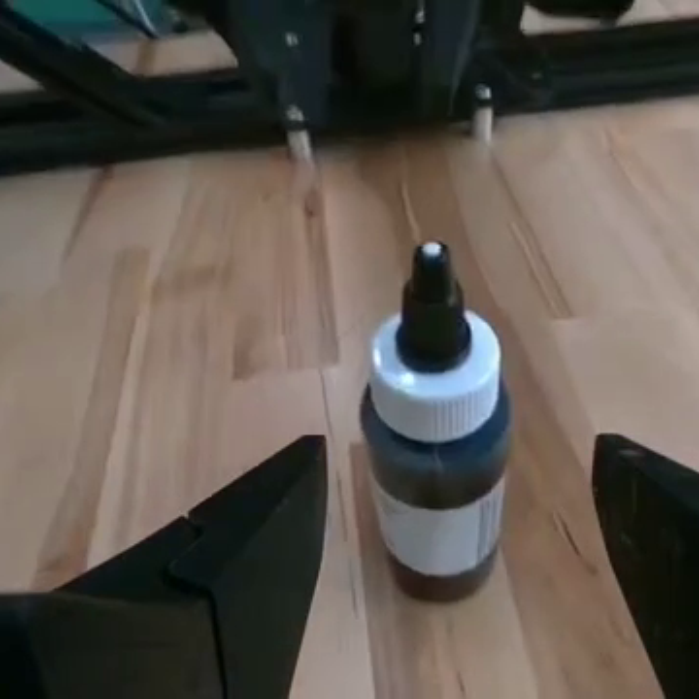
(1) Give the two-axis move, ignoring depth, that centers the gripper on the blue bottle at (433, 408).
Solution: 6 mm left; 3 mm up.
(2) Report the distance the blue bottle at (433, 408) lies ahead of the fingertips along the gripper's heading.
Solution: 14 mm.
